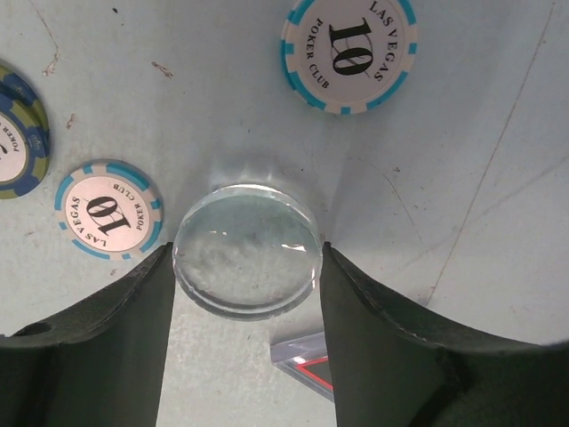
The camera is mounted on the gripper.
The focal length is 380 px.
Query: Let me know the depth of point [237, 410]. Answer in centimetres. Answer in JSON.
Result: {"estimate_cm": 19.7}
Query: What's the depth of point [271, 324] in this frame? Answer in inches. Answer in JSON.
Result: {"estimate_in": 6.8}
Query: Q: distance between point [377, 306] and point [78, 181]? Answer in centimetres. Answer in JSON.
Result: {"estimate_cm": 11.0}
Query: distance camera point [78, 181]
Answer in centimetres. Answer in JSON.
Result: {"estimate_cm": 13.3}
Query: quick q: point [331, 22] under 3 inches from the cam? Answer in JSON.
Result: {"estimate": false}
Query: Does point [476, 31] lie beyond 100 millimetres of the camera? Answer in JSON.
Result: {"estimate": true}
